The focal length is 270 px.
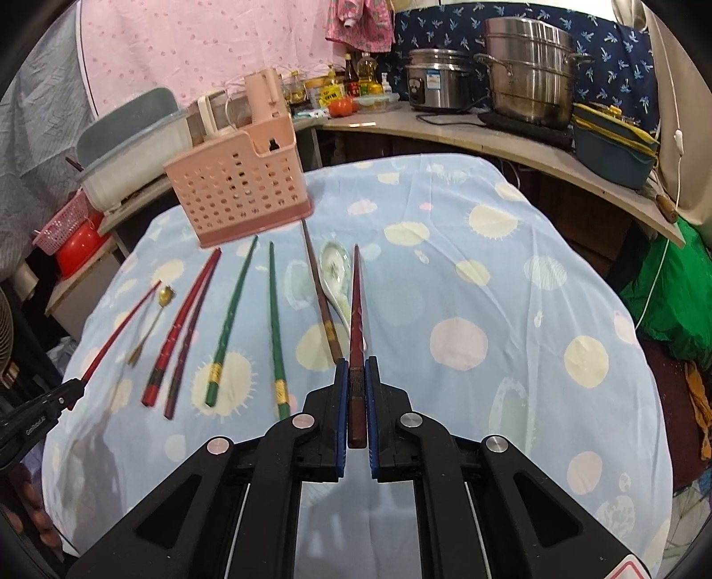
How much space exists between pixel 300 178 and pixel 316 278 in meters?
0.16

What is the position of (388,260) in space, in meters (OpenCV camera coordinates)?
(0.031, -0.039, 0.274)

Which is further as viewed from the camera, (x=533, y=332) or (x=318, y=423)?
(x=533, y=332)

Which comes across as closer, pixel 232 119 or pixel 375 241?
pixel 375 241

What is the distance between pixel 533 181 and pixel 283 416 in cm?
67.9

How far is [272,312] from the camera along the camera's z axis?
247mm

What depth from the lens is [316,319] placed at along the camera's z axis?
23.8 cm

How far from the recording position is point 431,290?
9.39 inches

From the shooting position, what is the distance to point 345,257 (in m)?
0.28

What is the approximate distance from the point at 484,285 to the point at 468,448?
0.20 m

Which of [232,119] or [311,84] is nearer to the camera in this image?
[232,119]

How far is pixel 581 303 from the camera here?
0.19 metres

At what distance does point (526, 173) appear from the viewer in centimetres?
49.8

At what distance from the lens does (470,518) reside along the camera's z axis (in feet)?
0.12

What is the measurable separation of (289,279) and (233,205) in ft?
0.50

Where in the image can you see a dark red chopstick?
[356,303]

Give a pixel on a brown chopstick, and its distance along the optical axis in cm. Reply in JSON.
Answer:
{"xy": [320, 294], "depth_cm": 25.5}

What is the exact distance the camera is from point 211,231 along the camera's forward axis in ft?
1.17

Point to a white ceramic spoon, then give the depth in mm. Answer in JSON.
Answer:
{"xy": [333, 271], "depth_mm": 261}

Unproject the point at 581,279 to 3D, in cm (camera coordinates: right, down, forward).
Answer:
(22.1, -2.0, 20.7)

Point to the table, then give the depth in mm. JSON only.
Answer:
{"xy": [511, 311], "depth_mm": 206}

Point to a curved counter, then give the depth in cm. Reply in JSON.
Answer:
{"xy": [511, 133], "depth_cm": 56.9}
